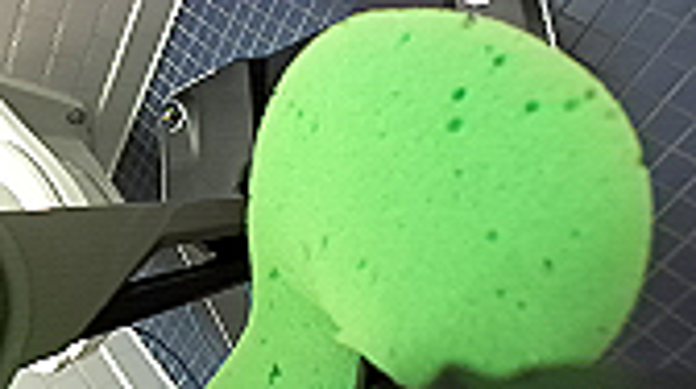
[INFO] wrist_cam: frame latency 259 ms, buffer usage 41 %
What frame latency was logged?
The logged frame latency was 259 ms.
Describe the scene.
A bright green, sponge-like object with a rounded shape and small dark pits fills much of the view. Grey and black mechanical parts are on the left, and a dark blue surface with a pale grid lies behind. Some white and light grey items are partly visible at the left edge.
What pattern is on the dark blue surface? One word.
Grid
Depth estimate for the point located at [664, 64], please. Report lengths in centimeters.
approx. 56.0 centimetres
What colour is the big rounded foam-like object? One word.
Green
